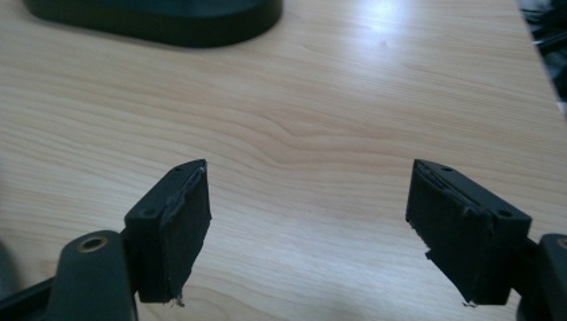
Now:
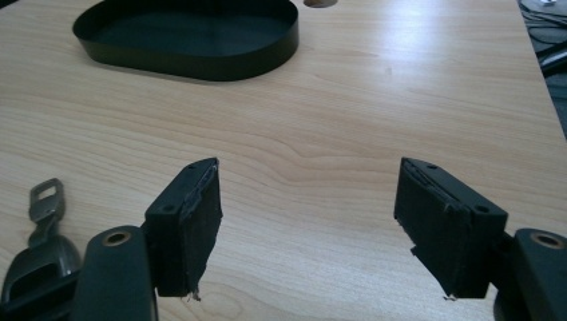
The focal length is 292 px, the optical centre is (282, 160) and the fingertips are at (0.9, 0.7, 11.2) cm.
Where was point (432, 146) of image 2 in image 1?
[434, 126]
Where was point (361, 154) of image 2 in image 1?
[359, 134]
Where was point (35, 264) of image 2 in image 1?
out of view
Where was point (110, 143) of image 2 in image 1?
[57, 116]
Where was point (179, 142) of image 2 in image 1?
[146, 116]
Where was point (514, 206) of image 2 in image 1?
[523, 192]
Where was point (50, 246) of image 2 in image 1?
out of view
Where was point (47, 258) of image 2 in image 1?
out of view
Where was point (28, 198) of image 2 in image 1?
out of view
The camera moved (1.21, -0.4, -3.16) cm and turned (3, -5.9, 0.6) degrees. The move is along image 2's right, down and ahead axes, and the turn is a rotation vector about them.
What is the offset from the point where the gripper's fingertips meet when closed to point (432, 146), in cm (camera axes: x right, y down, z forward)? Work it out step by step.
Same point in image 1: (434, 126)
Lens distortion: small
Without the rotation = (434, 126) rotated by (-3, 5.9, -0.6) degrees = (473, 138)
Parallax in x = 473 - 432 = 41 px
Pixels from centre = 473 - 282 = 191 px
Depth = (focal length * move right - pixels from centre * move ahead) / parallax = (292 * 1.21 - 191 * (-3.16)) / 41 = (353.32 - (-603.56)) / 41 = 956.88 / 41 = 23.3 cm
Right of the camera = (x - centre x) * depth / focal length = (432 - 282) * 23.3 / 292 = 12.0 cm
Down from the camera = (y - centre y) * depth / focal length = (146 - 160) * 23.3 / 292 = -1.1 cm
Offset = (right, down, depth) - fingertips = (12.0, -1.1, 23.3) - (0.9, 0.7, 11.2) = (11.1, -1.8, 12.1) cm
Between the fingers? no
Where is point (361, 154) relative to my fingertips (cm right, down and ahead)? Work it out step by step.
Same point in image 1: (359, 134)
Lens distortion: small
Without the rotation = (359, 134) rotated by (-3, 5.9, -0.6) degrees = (392, 148)
Parallax in x = 392 - 361 = 31 px
Pixels from centre = 392 - 282 = 110 px
Depth = (focal length * move right - pixels from centre * move ahead) / parallax = (292 * 1.21 - 110 * (-3.16)) / 31 = (353.32 - (-347.6)) / 31 = 700.92 / 31 = 22.6 cm
Right of the camera = (x - centre x) * depth / focal length = (361 - 282) * 22.6 / 292 = 6.1 cm
Down from the camera = (y - centre y) * depth / focal length = (154 - 160) * 22.6 / 292 = -0.5 cm
Offset = (right, down, depth) - fingertips = (6.1, -0.5, 22.6) - (0.9, 0.7, 11.2) = (5.2, -1.2, 11.4) cm
Between the fingers? no
